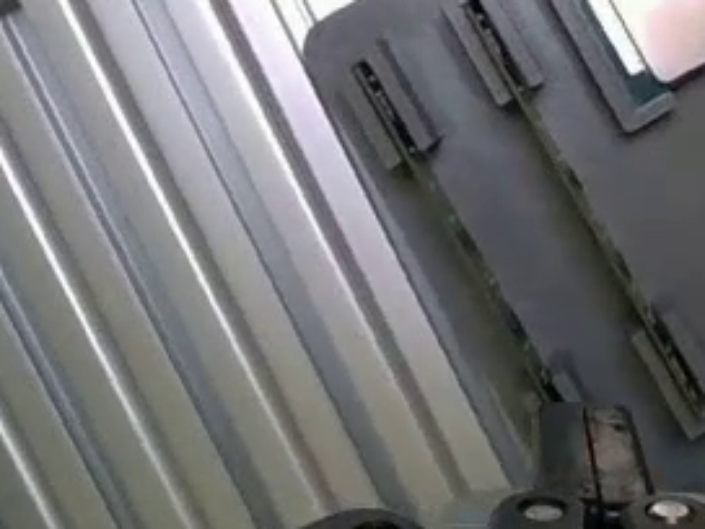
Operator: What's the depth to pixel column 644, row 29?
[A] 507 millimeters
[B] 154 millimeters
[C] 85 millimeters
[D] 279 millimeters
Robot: D
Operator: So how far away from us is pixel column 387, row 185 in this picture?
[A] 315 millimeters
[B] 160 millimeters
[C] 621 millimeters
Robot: A
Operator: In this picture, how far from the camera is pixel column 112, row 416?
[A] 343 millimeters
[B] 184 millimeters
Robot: A
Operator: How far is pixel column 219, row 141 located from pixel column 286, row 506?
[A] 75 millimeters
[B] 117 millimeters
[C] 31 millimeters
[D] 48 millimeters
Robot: B
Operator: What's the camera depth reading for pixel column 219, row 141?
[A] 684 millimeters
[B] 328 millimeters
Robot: B
